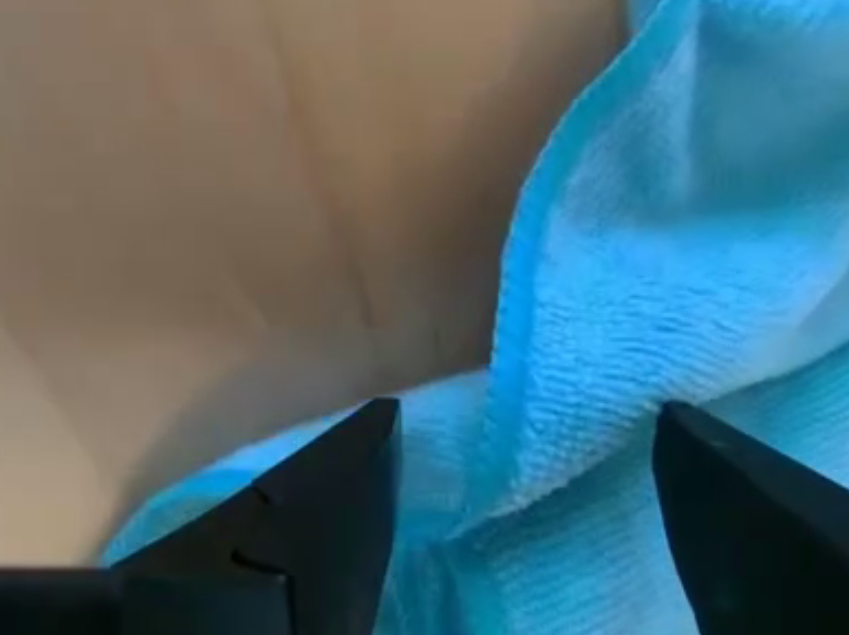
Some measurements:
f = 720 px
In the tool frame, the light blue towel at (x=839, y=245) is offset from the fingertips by 56 mm to the right, 23 mm up and 28 mm forward.
